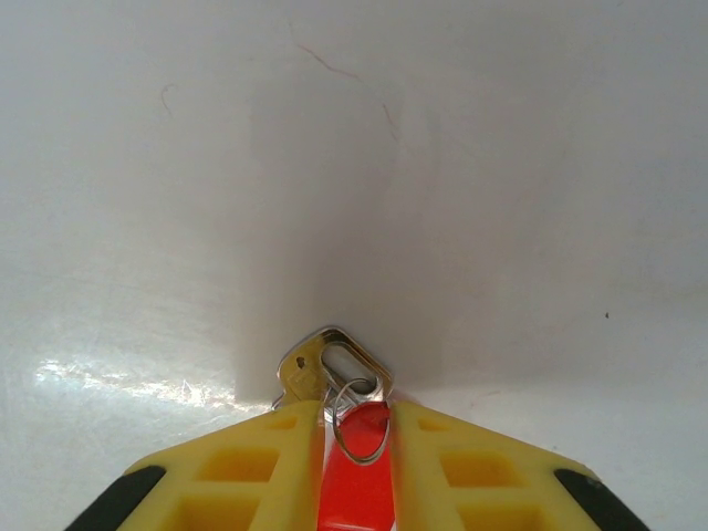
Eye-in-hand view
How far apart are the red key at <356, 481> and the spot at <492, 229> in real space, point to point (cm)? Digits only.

6.5

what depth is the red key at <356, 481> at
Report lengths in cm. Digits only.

10.0

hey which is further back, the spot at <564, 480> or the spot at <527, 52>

spot at <527, 52>

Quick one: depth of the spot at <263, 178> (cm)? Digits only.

8.8

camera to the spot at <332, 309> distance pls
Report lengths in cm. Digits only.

9.7

